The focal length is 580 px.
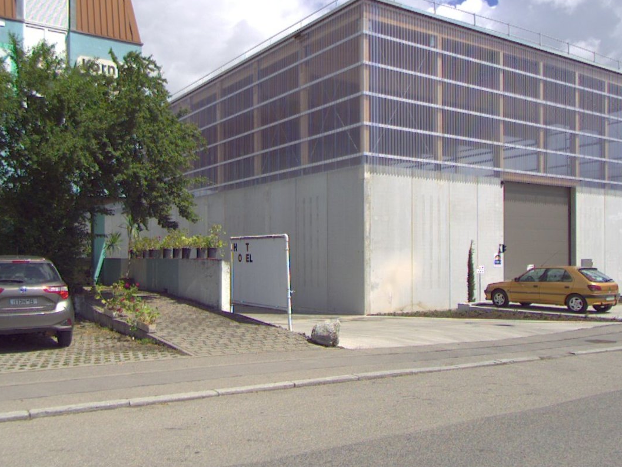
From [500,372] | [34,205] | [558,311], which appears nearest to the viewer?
[500,372]

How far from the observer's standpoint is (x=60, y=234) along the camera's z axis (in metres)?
13.0

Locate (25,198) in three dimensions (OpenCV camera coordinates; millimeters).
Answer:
(-6756, -795, 13041)

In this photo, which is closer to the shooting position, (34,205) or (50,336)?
(50,336)

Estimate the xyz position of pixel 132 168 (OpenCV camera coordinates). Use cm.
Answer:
(-397, -138, 1251)

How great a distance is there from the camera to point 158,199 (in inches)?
528

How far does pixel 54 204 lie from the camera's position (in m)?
13.4

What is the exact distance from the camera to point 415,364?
28.3ft

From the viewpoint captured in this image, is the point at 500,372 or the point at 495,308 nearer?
the point at 500,372

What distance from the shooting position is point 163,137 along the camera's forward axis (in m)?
12.6

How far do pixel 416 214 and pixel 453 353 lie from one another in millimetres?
16714

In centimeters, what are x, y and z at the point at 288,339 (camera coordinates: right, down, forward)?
(-42, 180, 1020)

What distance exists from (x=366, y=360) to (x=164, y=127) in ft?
24.1

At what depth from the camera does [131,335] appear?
10279 mm

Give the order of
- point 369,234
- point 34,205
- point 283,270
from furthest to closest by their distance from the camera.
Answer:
point 369,234, point 34,205, point 283,270

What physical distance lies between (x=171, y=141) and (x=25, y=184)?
11.8 feet

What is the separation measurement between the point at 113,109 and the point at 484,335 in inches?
362

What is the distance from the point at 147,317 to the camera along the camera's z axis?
35.5 ft

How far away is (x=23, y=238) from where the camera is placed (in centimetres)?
1301

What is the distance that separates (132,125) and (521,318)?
437 inches

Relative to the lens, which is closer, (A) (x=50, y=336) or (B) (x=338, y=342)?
(A) (x=50, y=336)

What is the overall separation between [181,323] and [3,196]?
5.38m

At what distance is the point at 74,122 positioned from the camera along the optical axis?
12.1 metres
